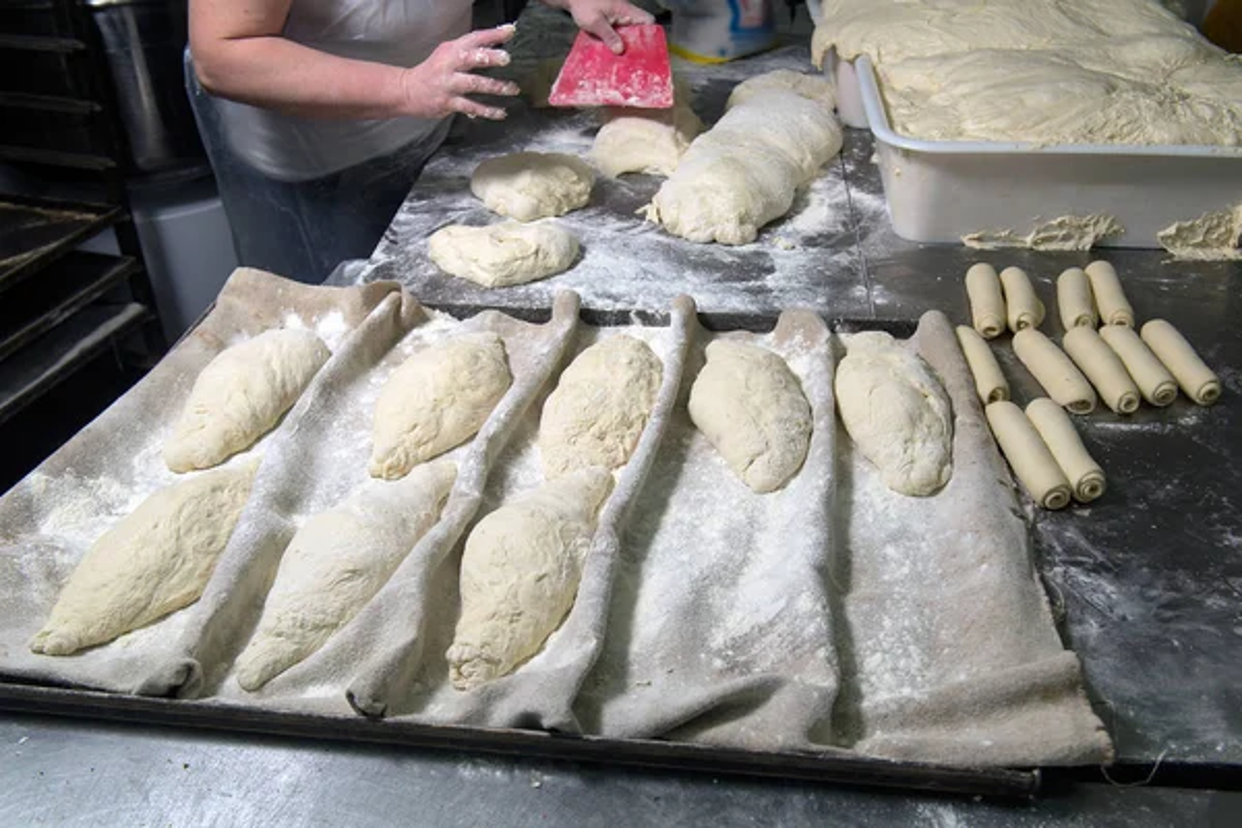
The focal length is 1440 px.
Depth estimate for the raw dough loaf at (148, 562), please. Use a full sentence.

The raw dough loaf at (148, 562) sits 1.14 meters from the camera.

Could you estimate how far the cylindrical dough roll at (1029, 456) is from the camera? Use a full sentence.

In camera coordinates, the cylindrical dough roll at (1029, 456) has a depth of 1.23 meters.

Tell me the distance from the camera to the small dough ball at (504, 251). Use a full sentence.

The small dough ball at (504, 251) sits 1.48 meters from the camera.

